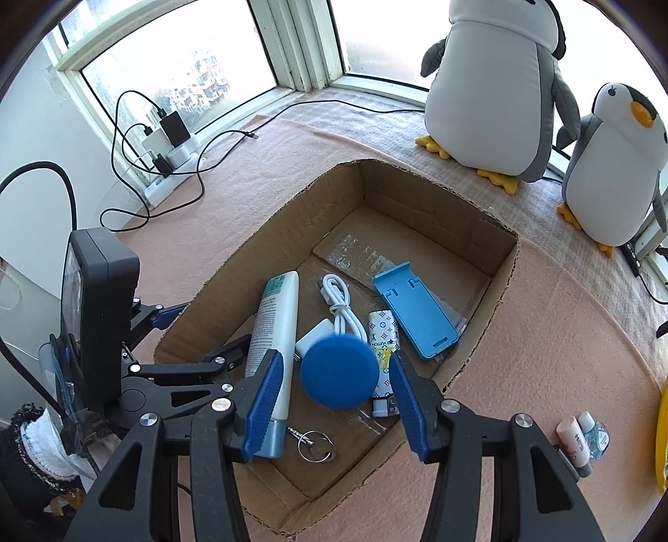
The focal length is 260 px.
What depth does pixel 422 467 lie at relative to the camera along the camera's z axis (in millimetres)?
152

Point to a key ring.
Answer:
(315, 444)

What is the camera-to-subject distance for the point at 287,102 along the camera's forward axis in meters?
0.449

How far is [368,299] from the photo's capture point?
215mm

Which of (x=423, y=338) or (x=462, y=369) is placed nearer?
(x=462, y=369)

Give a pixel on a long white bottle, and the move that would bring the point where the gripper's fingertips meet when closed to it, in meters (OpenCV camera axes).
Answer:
(276, 334), offset (-0.043, -0.005, 0.047)

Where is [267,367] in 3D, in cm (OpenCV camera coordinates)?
(-2.8, 3.2, 10.0)

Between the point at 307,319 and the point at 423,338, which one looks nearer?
the point at 423,338

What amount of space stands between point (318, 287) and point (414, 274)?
0.085m

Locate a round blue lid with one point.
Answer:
[339,371]

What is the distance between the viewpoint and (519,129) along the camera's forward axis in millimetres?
185

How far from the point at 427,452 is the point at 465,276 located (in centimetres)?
18.0

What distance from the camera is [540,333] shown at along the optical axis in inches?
6.87

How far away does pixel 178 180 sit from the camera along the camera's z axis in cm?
36.9

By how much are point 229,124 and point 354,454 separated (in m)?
0.587

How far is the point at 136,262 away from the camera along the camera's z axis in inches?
3.60

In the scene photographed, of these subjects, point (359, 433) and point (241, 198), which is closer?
point (359, 433)

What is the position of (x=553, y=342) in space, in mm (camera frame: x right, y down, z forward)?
(198, 48, 168)

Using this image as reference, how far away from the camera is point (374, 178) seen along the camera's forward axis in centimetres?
22.7

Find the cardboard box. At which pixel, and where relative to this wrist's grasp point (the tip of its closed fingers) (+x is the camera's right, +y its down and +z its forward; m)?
(418,196), offset (0.071, -0.117, 0.077)

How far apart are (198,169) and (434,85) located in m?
0.388

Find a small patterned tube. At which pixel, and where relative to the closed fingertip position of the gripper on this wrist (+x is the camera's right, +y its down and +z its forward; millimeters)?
(382, 334), offset (34, -3, 61)

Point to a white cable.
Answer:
(340, 304)
